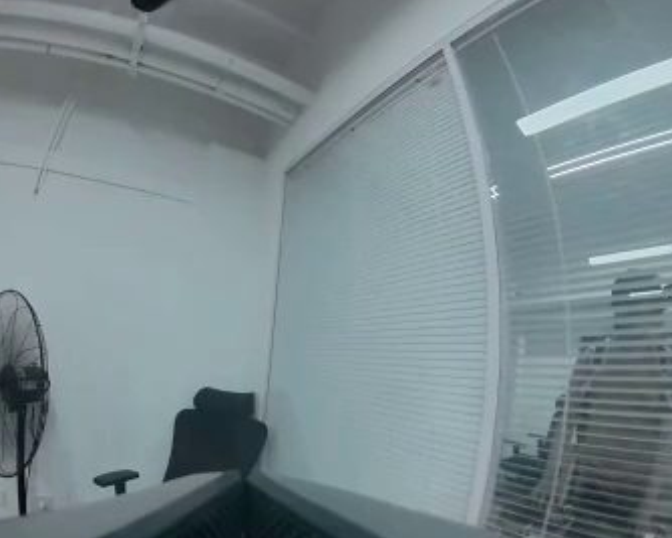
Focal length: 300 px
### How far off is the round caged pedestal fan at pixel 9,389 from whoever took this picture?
Approx. 0.7 meters

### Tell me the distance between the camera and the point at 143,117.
Approx. 1.6 meters

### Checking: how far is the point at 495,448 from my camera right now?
Approx. 0.7 meters

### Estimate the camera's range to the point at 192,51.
Approx. 1.3 meters

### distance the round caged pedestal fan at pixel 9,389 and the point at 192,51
Approx. 1.8 meters

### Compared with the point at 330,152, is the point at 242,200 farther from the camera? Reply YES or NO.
YES

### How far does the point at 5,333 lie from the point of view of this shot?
Approx. 0.8 meters

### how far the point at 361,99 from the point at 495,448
Approx. 1.4 meters

